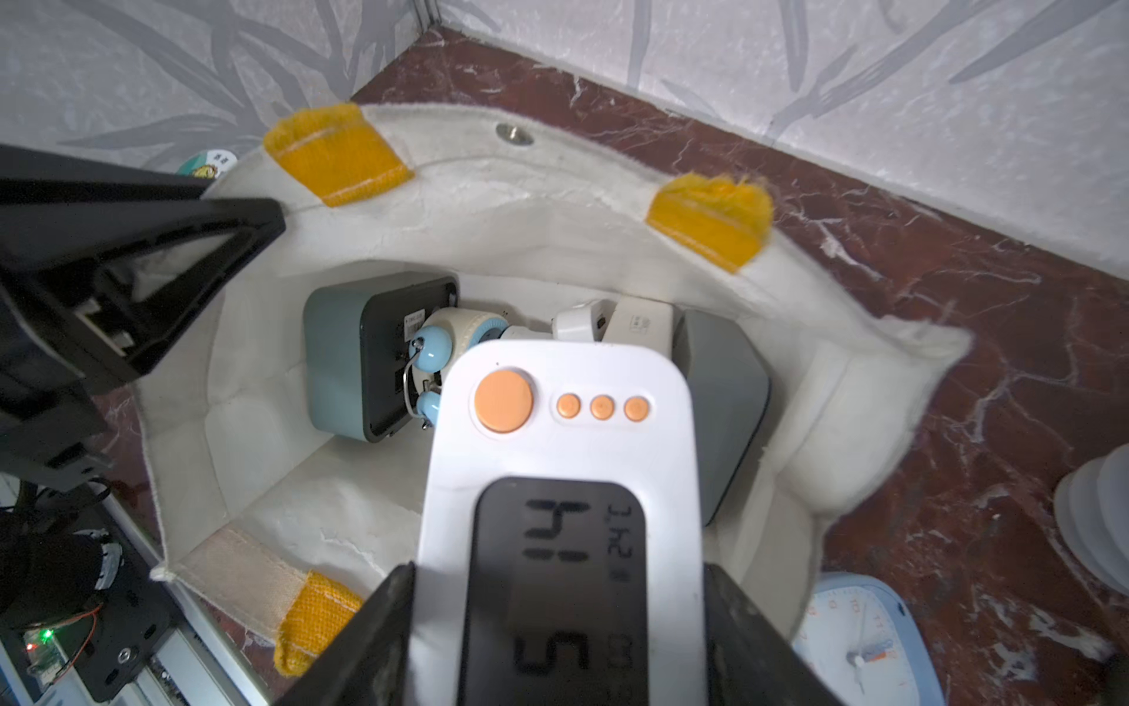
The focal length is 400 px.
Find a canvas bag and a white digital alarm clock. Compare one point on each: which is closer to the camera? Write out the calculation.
Canvas bag: pixel (280, 498), depth ≈ 23.2 cm
White digital alarm clock: pixel (558, 611), depth ≈ 8.0 cm
Depths: 8.0 < 23.2
Answer: white digital alarm clock
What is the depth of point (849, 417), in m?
0.138
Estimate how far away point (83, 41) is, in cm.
41.2
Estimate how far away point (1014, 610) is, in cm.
29.2
